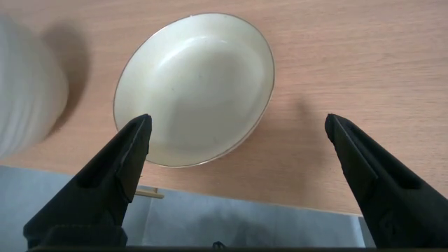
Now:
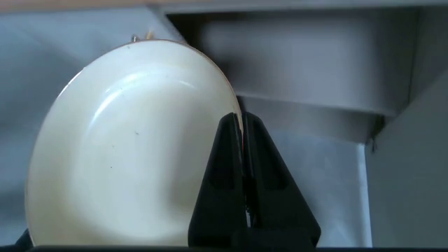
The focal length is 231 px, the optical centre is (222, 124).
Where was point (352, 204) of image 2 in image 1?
out of view
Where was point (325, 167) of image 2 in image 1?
[321, 231]
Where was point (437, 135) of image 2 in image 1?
out of view
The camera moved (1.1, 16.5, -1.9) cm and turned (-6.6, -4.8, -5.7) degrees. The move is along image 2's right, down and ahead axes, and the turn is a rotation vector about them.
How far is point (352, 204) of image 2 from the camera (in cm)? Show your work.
Same point in image 1: out of view, so can't triangulate
Estimated depth: about 77.8 cm
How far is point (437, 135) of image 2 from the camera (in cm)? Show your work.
Same point in image 1: out of view, so can't triangulate
Estimated depth: about 30.4 cm
